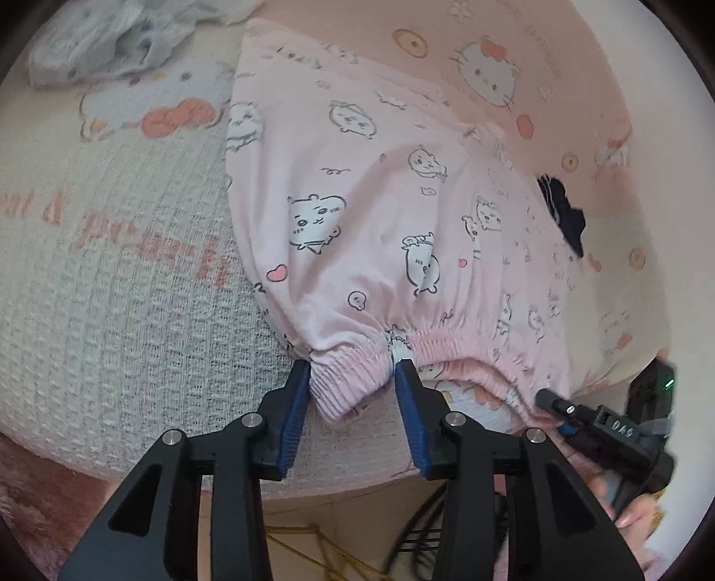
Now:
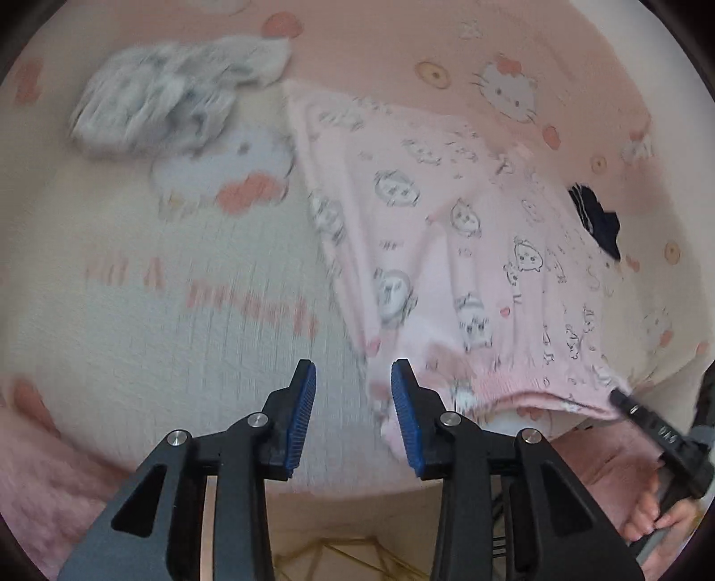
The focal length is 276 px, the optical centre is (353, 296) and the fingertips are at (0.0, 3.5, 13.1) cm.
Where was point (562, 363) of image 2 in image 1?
[517, 338]
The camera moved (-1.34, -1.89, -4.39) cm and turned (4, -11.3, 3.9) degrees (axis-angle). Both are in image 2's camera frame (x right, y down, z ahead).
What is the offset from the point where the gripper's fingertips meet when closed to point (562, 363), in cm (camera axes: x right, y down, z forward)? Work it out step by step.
In image 1: (517, 338)
Lens distortion: too large to triangulate
Depth by eye ≈ 22.4 cm
Right of the camera ≈ 22.2 cm
Down from the camera ≈ 7.1 cm
Offset = (right, down, depth) - fingertips = (22.2, 7.1, 22.4) - (0.0, 3.5, 13.1) = (22.2, 3.6, 9.3) cm
Between the fingers? no
